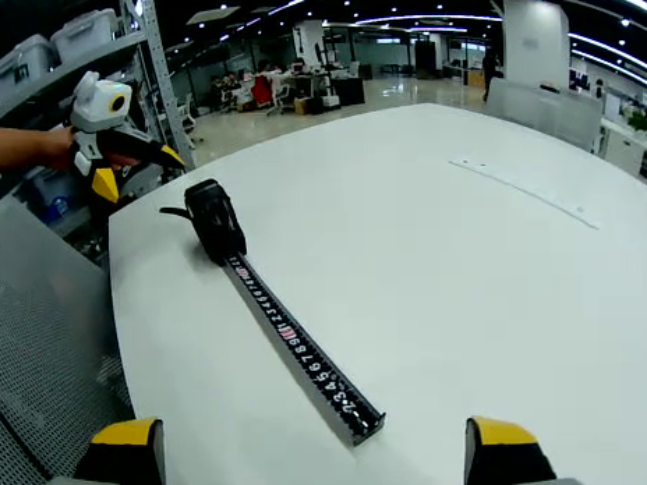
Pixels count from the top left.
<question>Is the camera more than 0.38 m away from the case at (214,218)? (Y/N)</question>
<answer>N</answer>
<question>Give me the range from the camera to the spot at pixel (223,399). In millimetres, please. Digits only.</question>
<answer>187</answer>
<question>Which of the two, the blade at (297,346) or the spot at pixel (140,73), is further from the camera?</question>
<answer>spot at pixel (140,73)</answer>
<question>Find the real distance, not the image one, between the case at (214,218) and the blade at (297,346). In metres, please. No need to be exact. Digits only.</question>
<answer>0.17</answer>
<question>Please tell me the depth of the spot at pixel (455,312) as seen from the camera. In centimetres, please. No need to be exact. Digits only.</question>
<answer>23</answer>
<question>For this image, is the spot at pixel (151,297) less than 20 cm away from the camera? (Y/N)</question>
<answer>N</answer>
